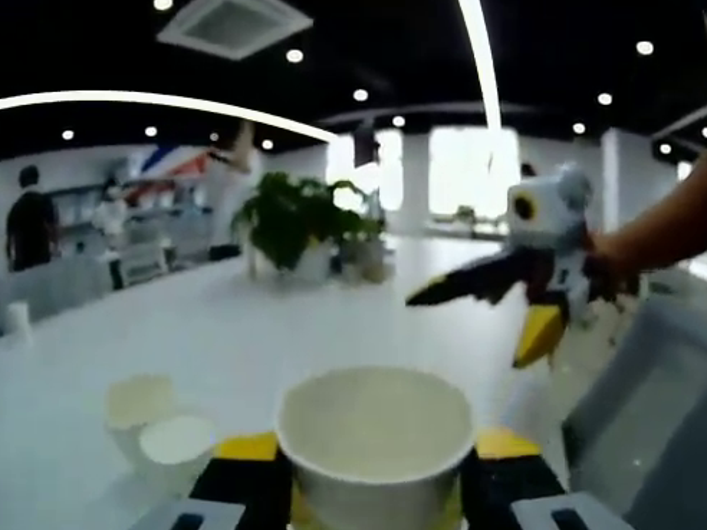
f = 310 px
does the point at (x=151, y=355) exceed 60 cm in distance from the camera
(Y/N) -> N
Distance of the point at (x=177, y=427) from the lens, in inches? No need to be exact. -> roughly 6 in
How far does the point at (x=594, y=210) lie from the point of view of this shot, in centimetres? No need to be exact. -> roughly 371 cm
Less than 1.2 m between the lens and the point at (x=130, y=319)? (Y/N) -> Y
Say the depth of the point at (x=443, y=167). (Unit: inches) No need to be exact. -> roughly 197 in
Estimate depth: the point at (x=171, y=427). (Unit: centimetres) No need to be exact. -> roughly 14 cm
